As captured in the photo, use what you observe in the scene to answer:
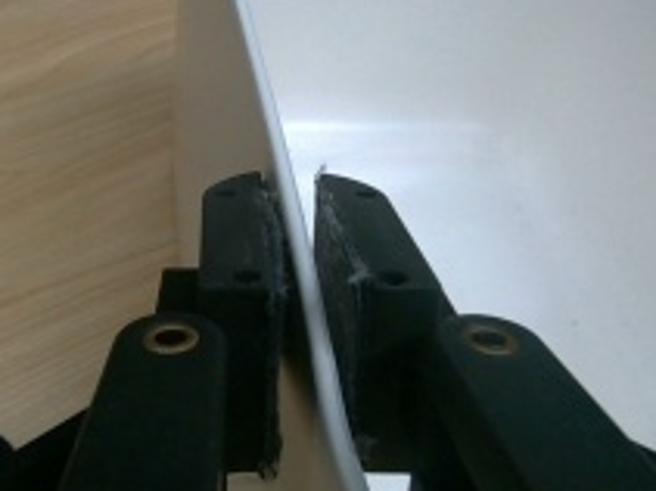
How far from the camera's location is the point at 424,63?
0.30 m

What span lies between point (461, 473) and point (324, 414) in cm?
1.5

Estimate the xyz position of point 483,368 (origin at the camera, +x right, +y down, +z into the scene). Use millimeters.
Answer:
(15, 12, 70)

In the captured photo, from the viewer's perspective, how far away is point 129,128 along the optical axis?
30.3 centimetres

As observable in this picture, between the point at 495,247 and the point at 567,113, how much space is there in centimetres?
6.5

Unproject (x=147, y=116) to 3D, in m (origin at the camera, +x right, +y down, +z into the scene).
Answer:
(-0.086, -0.061, 0.311)

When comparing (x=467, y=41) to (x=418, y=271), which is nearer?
(x=418, y=271)

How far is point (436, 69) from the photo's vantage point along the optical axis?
1.001ft

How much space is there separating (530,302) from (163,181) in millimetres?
155

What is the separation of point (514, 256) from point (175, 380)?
0.23 meters

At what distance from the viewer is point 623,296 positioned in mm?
272

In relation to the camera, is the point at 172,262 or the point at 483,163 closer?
the point at 172,262

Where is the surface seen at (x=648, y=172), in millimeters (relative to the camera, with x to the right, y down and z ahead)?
(116, -27, 267)

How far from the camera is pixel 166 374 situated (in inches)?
2.58

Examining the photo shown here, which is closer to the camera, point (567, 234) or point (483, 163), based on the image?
point (567, 234)

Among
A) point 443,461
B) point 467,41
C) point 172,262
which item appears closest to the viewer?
point 443,461

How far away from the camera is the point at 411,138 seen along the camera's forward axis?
0.31 metres

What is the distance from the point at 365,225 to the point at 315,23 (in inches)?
8.30

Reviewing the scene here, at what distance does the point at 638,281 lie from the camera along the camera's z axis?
0.883 ft

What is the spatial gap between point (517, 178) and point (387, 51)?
0.263 ft

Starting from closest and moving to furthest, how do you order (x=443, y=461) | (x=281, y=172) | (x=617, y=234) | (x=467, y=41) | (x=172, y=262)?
(x=443, y=461) → (x=281, y=172) → (x=172, y=262) → (x=617, y=234) → (x=467, y=41)

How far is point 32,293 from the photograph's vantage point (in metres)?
0.24

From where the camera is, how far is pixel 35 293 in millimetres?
237
